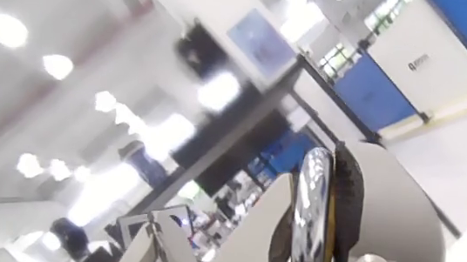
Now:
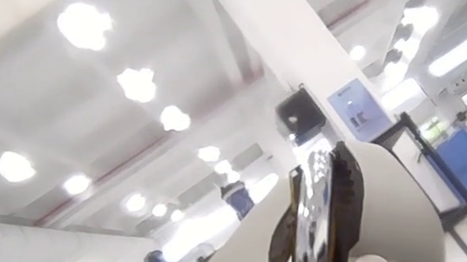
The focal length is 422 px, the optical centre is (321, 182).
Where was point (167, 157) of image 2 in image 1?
[57, 110]
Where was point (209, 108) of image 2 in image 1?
[95, 50]
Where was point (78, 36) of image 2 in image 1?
out of view
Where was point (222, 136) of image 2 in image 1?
[116, 81]
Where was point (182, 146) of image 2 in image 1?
[72, 97]
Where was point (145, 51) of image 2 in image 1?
out of view
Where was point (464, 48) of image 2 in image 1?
out of view
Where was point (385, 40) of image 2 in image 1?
out of view
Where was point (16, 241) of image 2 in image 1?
out of view
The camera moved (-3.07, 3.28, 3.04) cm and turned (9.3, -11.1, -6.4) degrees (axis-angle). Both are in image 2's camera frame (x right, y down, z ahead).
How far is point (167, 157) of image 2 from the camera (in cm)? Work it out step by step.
Same point in image 1: (57, 110)
Lens distortion: small
Without the rotation = (57, 110) rotated by (-9.3, 11.1, 6.4) degrees = (168, 161)
Parallax in y = 161 − 157 = 4 px, too small to triangulate
Depth by eye ≈ 627.7 cm
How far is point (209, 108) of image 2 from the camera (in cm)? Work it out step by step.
Same point in image 1: (95, 50)
Lens distortion: small
Without the rotation = (95, 50) rotated by (-9.3, 11.1, 6.4) degrees = (208, 112)
Parallax in y = 112 − 108 = 4 px, too small to triangulate
Depth by eye ≈ 607.6 cm
